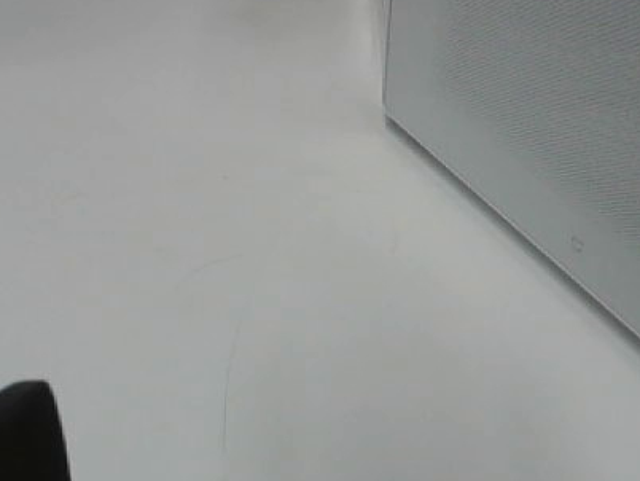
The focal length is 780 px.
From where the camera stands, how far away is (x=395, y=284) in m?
0.455

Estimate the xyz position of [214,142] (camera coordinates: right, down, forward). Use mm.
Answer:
(-71, -66, 540)

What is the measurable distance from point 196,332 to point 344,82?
239 mm

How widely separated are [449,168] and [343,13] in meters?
0.208

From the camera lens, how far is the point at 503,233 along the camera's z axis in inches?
18.85

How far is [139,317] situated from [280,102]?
0.201 m

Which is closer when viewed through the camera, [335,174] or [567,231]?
[567,231]

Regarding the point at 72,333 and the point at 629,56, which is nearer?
the point at 629,56

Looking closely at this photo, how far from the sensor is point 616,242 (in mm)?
381

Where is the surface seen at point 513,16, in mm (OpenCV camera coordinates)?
(97, -112, 390)

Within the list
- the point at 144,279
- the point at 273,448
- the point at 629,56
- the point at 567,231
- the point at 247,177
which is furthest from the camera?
the point at 247,177

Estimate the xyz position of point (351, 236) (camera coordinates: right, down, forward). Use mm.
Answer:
(19, -2, 480)

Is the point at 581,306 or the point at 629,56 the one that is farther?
the point at 581,306

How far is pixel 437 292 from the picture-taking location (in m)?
0.450

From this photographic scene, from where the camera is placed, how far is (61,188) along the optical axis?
513 mm

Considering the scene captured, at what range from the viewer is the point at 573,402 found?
40.0 centimetres

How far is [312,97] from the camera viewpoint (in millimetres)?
571

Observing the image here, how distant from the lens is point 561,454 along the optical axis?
15.01 inches

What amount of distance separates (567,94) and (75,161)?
1.045 ft

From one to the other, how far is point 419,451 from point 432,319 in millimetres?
81

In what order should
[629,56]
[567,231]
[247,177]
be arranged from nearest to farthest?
[629,56] → [567,231] → [247,177]

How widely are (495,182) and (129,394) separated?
0.773ft

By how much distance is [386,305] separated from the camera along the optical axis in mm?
445
